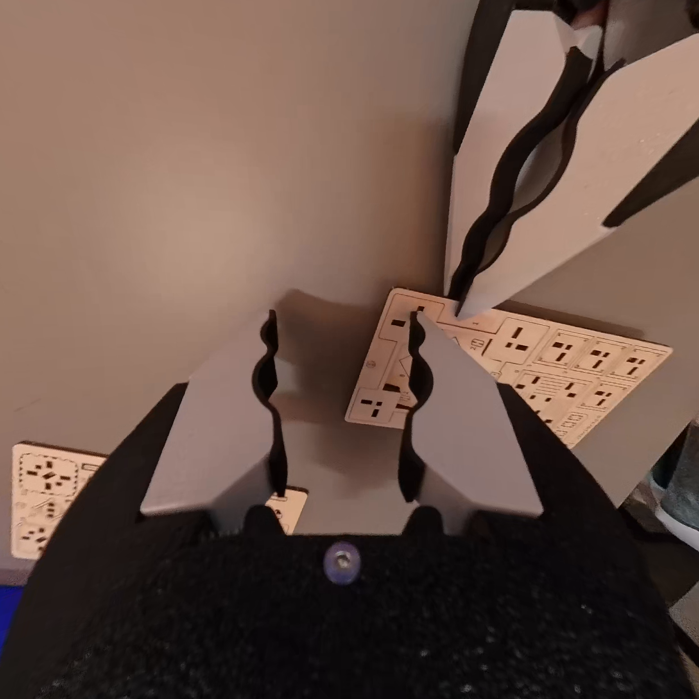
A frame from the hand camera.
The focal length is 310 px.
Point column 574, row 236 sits ten centimetres from the camera.
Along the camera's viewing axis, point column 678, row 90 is eight centimetres out.
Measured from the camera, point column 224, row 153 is thirteen centimetres away.
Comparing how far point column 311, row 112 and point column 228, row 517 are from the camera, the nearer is point column 228, row 517.
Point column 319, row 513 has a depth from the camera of twenty-two centimetres.
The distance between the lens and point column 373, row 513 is twenty-three centimetres.
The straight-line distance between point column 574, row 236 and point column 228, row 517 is thirteen centimetres.
